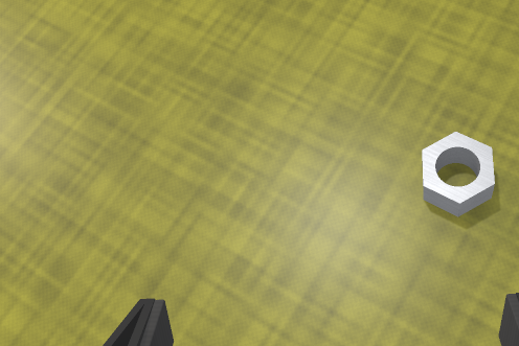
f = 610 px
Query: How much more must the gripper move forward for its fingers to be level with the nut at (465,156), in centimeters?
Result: 14.4 centimeters
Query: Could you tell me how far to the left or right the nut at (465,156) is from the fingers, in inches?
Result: Right by 2.5 inches
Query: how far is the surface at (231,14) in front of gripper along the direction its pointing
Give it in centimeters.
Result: 25.0 centimeters
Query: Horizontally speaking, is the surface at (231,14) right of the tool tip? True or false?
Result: False
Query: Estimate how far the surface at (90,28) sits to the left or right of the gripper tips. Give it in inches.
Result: Left by 5.7 inches
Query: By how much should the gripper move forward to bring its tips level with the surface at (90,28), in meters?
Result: 0.257 meters
